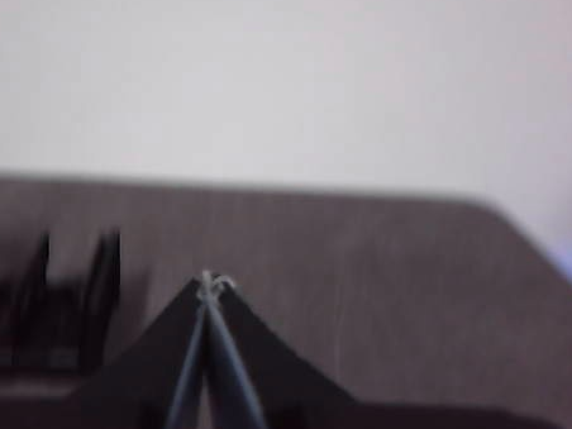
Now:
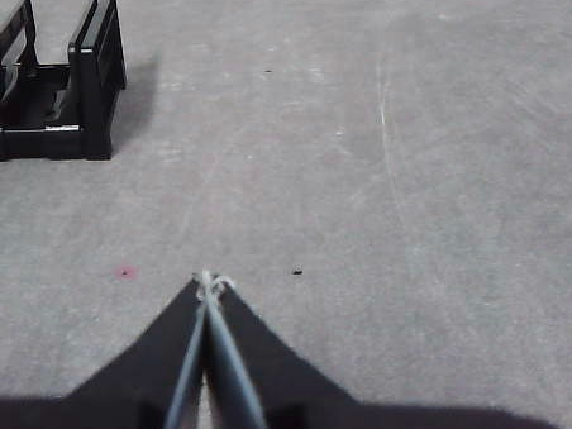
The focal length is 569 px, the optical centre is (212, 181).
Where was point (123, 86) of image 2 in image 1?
[117, 303]
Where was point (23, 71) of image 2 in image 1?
[34, 295]
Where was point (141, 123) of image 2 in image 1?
hidden
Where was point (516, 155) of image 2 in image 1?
hidden
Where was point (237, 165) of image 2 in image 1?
hidden
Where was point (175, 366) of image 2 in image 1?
on the gripper
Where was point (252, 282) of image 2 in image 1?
out of view
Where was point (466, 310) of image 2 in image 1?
out of view
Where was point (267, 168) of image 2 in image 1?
hidden
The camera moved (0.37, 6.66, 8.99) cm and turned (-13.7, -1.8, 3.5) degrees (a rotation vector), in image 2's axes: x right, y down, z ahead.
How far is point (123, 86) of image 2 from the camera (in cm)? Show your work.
In image 1: (117, 303)
Lens distortion: small
Without the rotation = (117, 303) rotated by (13.7, 1.8, -3.5) degrees = (141, 170)
Parallax in y = 170 - 86 = 84 px
Pixels from centre = 170 - 181 = -11 px
Depth = (focal length * move down - pixels from centre * move ahead) / parallax = (569 * 6.66 - (-11) * 8.99) / 84 = (3789.54 - (-98.89)) / 84 = 3888.43 / 84 = 46.3 cm
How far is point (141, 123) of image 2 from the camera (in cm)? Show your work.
In image 1: hidden, so can't triangulate
Estimated depth: about 42.2 cm
